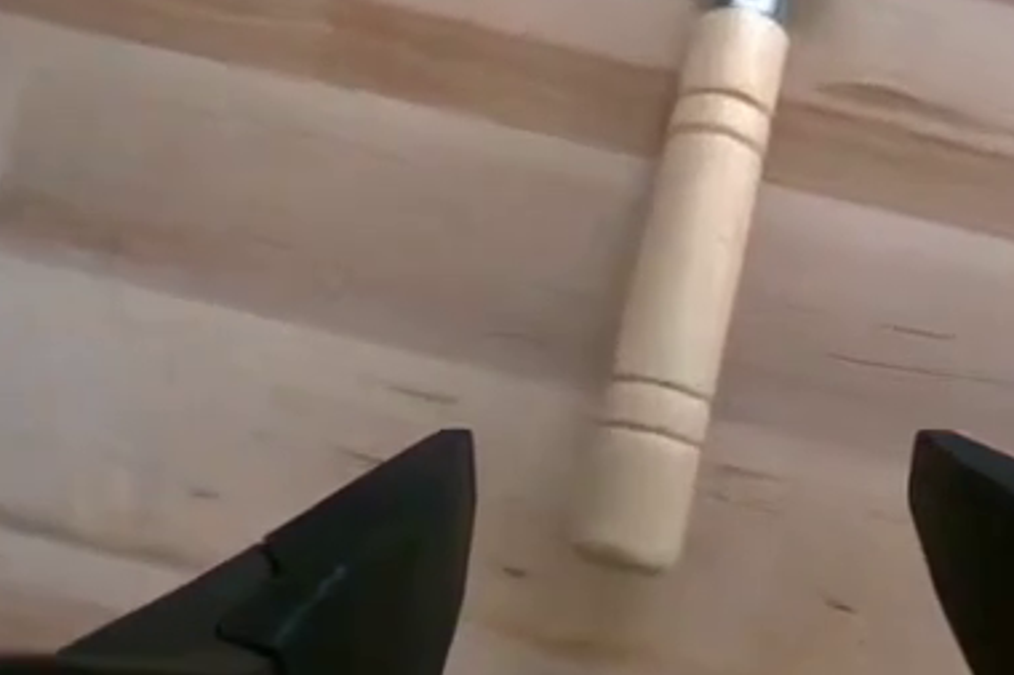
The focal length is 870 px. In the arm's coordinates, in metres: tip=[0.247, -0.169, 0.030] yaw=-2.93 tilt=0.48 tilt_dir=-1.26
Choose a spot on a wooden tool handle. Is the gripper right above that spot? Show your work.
Wooden tool handle: pixel (660, 390)
Going straight down, the gripper lands at: (700, 445)
Offset right in the picture ~ -0.007 m
Offset up in the picture ~ 0.010 m
Picture right, in the arm's axes = (cos(yaw), sin(yaw)) = (cos(-2.93), sin(-2.93)) = (-0.978, -0.210)
Picture up, in the arm's axes = (-sin(yaw), cos(yaw)) = (0.210, -0.978)
Move = offset right * picture right + offset up * picture up = -0.007 * (-0.978, -0.210) + 0.010 * (0.210, -0.978) = (0.009, -0.008) m
Target = tip + move = (0.247, -0.169) + (0.009, -0.008) = (0.256, -0.177) m
Distance to move = sqrt(0.009**2 + (-0.008)**2) = 0.012 m
Lined up (within 0.02 m)? 0.012 < 0.02, so yes
